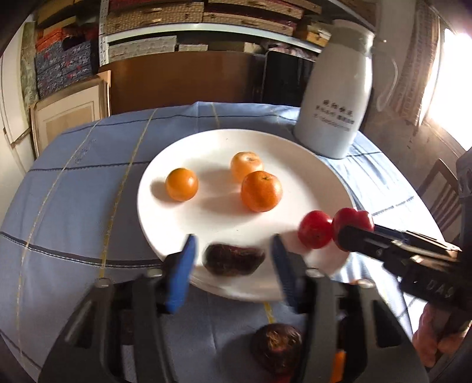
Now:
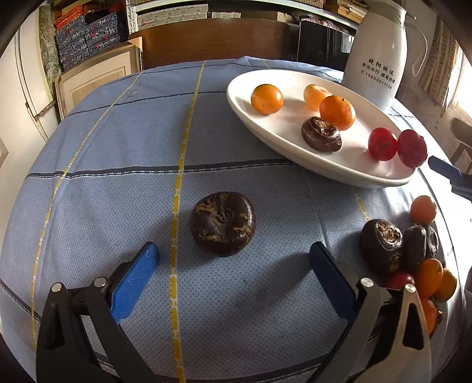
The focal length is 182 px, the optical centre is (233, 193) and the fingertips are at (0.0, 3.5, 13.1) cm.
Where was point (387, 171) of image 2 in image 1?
[316, 259]
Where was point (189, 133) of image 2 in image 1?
[113, 221]
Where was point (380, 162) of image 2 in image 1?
[311, 250]
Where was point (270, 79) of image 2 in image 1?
[200, 145]
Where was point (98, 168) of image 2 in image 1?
[49, 247]
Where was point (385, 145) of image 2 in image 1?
[316, 234]
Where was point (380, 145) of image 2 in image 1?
[310, 234]
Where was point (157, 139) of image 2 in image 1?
[90, 224]
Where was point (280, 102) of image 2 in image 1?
[194, 187]
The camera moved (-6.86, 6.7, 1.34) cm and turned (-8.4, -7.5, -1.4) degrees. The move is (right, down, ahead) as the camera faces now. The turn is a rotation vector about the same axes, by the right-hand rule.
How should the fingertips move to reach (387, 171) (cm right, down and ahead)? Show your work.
Match in image 1: (316, 259)
Lens distortion: too large to triangulate
Depth by eye ≈ 14.9 cm
Right of the camera ≈ 17.4 cm
Down from the camera ≈ -2.5 cm
From the fingertips = (right, down, depth) − fingertips = (17.4, -2.5, 14.9) − (0.0, 3.5, 13.1) = (17.4, -6.0, 1.8) cm
Would closing now pinch that exact spot? no
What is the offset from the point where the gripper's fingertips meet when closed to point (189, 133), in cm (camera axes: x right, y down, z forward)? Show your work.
Match in image 1: (113, 221)
Lens distortion: too large to triangulate
Depth by eye ≈ 18.3 cm
Right of the camera ≈ -4.7 cm
Down from the camera ≈ -6.5 cm
From the fingertips = (right, down, depth) − fingertips = (-4.7, -6.5, 18.3) − (0.0, 3.5, 13.1) = (-4.7, -10.0, 5.2) cm
Would closing now pinch that exact spot? no
